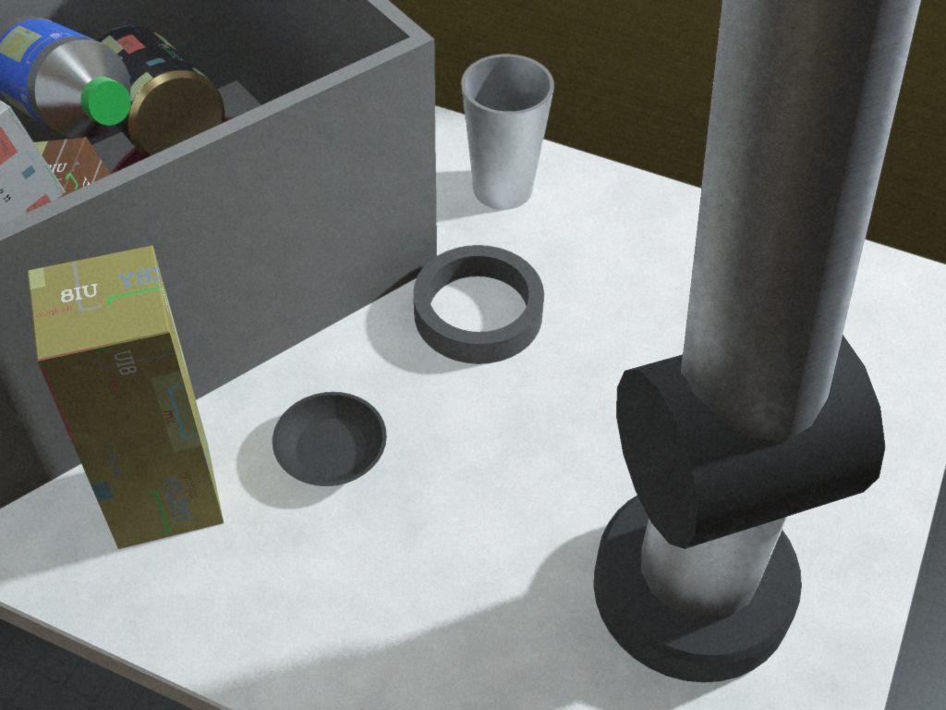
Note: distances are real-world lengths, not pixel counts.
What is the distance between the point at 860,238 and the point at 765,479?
13.5 cm

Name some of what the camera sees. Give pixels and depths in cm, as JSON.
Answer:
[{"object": "can", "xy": [163, 91], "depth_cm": 87.8}, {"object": "bowl", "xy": [329, 438], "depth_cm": 86.3}]

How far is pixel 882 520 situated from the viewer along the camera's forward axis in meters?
0.832

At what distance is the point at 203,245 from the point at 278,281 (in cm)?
8.2

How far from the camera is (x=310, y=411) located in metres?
0.871

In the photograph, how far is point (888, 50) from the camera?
0.463 meters

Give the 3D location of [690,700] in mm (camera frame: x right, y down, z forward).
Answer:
(134, 212, 752)

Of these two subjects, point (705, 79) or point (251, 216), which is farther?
point (705, 79)

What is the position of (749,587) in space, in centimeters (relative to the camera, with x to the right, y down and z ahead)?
(16.5, 13.9, 72.9)

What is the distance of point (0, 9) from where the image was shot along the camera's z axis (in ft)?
2.998

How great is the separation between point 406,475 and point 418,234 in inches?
7.55

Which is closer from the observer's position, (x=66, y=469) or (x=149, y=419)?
(x=149, y=419)

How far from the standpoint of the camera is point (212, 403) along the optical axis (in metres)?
0.885

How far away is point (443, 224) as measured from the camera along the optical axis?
3.282ft

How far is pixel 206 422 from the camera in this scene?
875mm

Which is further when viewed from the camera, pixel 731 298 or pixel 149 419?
pixel 149 419

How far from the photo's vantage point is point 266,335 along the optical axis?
0.889 meters

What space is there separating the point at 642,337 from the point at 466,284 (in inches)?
5.68
